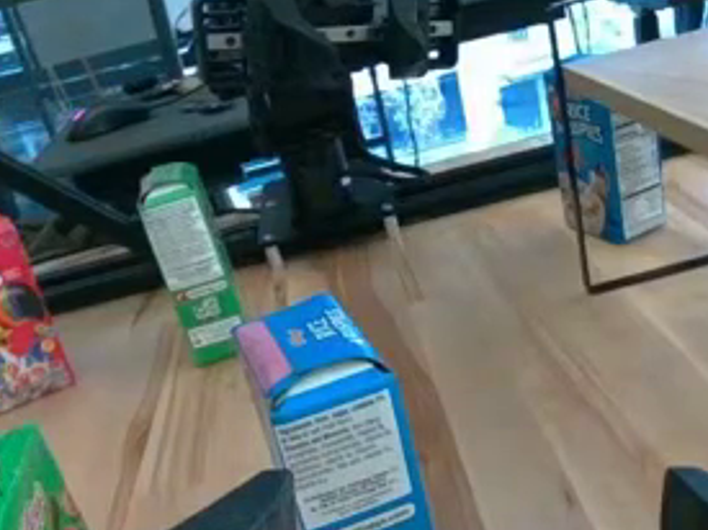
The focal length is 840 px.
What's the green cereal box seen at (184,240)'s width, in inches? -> Around 1.7 in.
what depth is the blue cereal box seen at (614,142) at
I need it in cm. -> Around 56.3 cm.
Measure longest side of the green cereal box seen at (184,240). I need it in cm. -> Around 13.6 cm.
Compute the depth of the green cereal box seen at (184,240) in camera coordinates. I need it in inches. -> Around 21.3 in.
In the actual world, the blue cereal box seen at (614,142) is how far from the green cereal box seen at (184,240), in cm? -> Around 29.4 cm.
